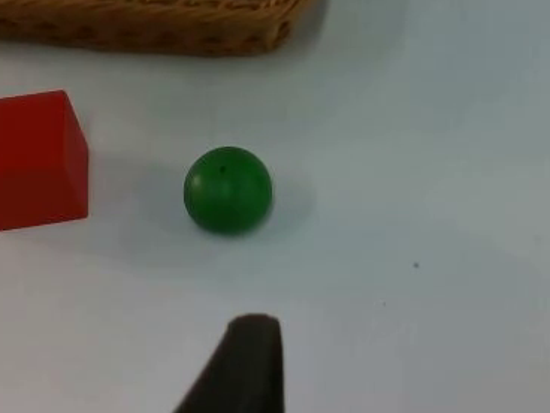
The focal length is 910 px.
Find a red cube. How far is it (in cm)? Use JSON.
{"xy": [26, 159], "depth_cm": 43.4}
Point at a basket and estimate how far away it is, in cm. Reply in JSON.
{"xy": [105, 24], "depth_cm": 51.4}
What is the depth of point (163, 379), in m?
0.41
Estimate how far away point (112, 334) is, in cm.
42.9
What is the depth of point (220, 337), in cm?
42.4
